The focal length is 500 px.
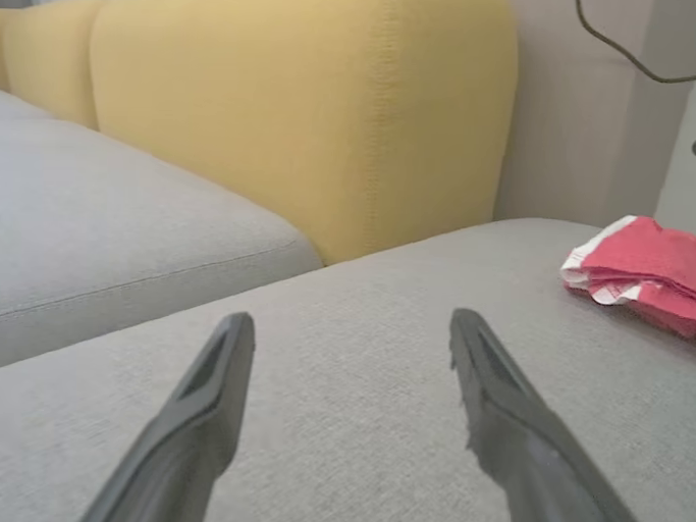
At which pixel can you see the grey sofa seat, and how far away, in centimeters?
(359,506), 20.5 centimeters

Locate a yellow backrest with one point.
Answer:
(306, 100)

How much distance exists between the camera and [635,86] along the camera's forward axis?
594 mm

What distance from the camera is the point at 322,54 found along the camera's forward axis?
1.938 ft

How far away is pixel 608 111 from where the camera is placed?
618 mm

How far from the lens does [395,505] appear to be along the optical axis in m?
0.206

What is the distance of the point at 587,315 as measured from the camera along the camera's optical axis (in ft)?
1.194

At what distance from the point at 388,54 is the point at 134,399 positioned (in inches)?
17.48

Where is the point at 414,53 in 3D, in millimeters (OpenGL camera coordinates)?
(74, 233, -553)

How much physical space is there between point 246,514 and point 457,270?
28.4 cm

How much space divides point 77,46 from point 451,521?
4.666 ft

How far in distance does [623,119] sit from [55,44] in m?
1.431

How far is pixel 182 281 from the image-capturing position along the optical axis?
51.1cm

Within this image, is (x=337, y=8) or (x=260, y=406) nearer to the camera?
(x=260, y=406)

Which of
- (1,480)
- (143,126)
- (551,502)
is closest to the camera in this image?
(551,502)

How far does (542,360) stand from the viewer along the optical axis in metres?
0.307

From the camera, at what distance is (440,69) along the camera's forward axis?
0.578 meters

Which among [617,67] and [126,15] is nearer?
[617,67]

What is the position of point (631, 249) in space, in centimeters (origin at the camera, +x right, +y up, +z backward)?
(20.8, 0.9, -36.4)
